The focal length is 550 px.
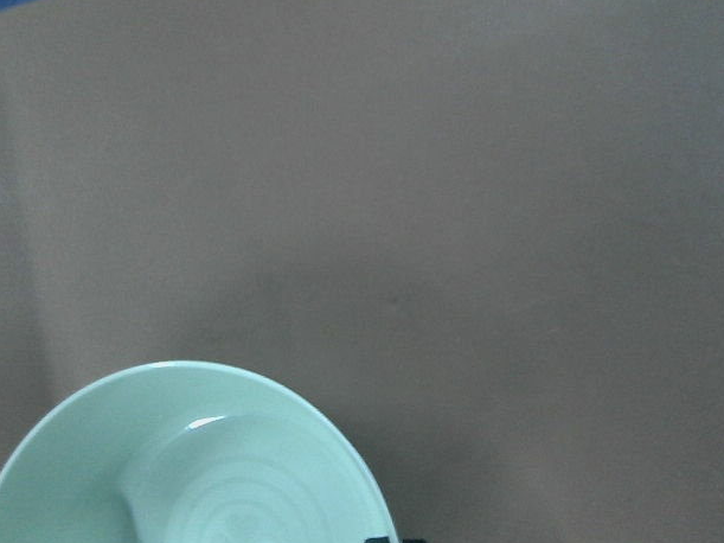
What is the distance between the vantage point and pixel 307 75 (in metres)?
0.203

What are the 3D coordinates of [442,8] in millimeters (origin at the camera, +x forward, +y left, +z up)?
(205, -30, 97)

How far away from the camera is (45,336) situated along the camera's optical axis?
19.1cm

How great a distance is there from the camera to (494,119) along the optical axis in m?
0.199

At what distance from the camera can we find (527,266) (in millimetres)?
192

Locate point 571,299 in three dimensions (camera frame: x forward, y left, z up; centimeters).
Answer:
(19.0, -7.2, -1.0)

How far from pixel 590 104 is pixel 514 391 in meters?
0.106

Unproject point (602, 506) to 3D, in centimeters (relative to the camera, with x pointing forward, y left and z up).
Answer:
(18.0, -7.9, -7.7)

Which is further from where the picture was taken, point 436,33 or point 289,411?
point 436,33

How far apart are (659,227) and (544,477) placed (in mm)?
95

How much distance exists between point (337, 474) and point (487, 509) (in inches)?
2.00

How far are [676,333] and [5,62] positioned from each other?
0.261 meters

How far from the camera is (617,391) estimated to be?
0.185 metres

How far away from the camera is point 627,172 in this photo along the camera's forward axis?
19.6 cm

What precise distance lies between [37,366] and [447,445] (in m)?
0.143

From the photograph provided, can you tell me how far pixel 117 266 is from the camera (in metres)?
0.194

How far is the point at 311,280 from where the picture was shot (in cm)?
19.2

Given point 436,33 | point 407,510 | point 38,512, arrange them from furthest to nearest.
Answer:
point 436,33
point 407,510
point 38,512

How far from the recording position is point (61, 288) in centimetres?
19.3

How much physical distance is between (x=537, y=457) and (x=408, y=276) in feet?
0.241

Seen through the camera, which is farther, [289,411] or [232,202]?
[232,202]

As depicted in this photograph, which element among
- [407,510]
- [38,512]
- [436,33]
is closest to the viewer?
[38,512]

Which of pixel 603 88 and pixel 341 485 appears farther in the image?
pixel 603 88
